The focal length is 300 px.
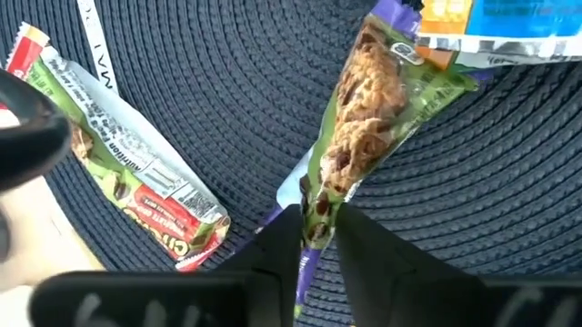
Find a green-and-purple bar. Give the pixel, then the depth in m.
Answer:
(365,127), 0.098 m

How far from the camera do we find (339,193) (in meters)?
0.104

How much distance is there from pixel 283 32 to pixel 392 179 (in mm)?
76

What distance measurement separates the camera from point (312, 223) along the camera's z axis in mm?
106

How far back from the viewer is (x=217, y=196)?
14.4 cm

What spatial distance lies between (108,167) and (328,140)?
0.095 m

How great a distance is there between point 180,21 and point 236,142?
0.060 meters

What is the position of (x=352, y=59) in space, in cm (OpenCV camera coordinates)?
(2.1, -3.8, 10.3)

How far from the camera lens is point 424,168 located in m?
0.116

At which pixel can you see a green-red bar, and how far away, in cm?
(136, 182), 12.6 cm

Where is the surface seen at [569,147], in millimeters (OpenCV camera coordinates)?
(98, -7, 103)

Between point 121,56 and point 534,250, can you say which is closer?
point 534,250

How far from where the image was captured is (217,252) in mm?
148

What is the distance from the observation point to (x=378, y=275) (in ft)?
0.213

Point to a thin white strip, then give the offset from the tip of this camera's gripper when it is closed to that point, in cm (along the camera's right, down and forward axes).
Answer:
[95, 36], offset (-10.8, -8.4, 3.6)

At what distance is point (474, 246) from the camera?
117mm

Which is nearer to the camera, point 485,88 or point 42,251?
point 485,88

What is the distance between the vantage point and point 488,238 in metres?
0.115
